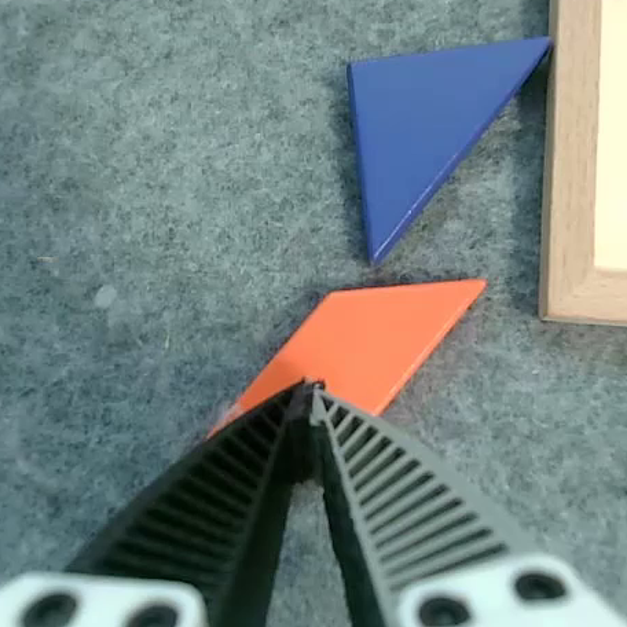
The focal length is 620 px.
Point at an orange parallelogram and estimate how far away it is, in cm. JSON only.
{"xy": [365, 345], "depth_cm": 13.1}
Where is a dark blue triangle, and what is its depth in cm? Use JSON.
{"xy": [433, 116], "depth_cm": 13.9}
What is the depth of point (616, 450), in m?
0.131
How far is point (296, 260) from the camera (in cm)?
14.6
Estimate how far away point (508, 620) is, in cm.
6.9
